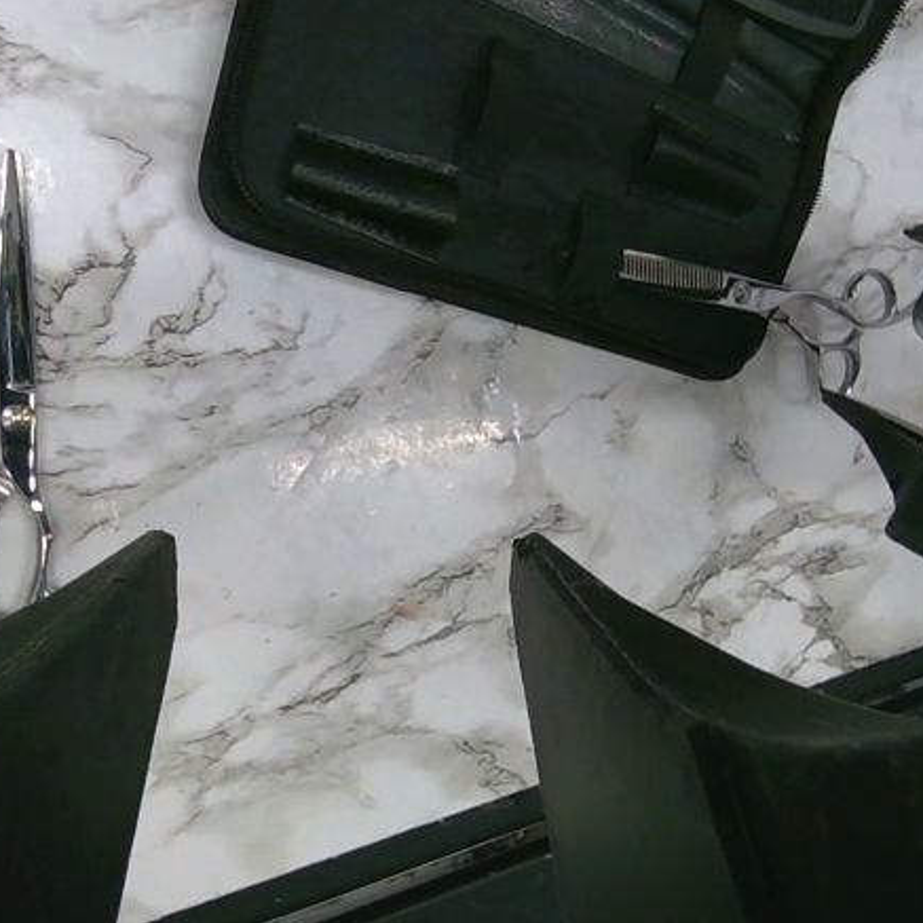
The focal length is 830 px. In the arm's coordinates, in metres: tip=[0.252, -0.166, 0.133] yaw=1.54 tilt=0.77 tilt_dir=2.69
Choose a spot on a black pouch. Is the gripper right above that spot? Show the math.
Black pouch: pixel (374, 77)
Spot straight below the gripper: (217, 440)
Error right in the picture ≈ 0.049 m
Error up in the picture ≈ 0.109 m
Picture right, in the arm's axes = (cos(yaw), sin(yaw)) = (cos(1.54), sin(1.54)) = (0.031, 1.000)
Picture up, in the arm's axes = (-sin(yaw), cos(yaw)) = (-1.000, 0.031)
Move = error right × picture right + error up × picture up = 0.049 × (0.031, 1.000) + 0.109 × (-1.000, 0.031) = (-0.107, 0.052) m
Target = tip + move = (0.252, -0.166) + (-0.107, 0.052) = (0.145, -0.114) m
Length of the move = √((-0.107)² + 0.052²) = 0.119 m
Lined up (within 0.02 m)? 0.119 ≥ 0.02, so no
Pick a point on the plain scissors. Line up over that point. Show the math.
Plain scissors: pixel (13, 404)
Spot straight below the gripper: (217, 440)
Error right in the picture ≈ -0.058 m
Error up in the picture ≈ 0.015 m
Picture right, in the arm's axes = (cos(yaw), sin(yaw)) = (cos(1.54), sin(1.54)) = (0.031, 1.000)
Picture up, in the arm's axes = (-sin(yaw), cos(yaw)) = (-1.000, 0.031)
Move = error right × picture right + error up × picture up = -0.058 × (0.031, 1.000) + 0.015 × (-1.000, 0.031) = (-0.017, -0.058) m
Target = tip + move = (0.252, -0.166) + (-0.017, -0.058) = (0.235, -0.224) m
Length of the move = √((-0.017)² + (-0.058)²) = 0.060 m
Lined up before the move (within 0.02 m)? 0.060 ≥ 0.02, so no
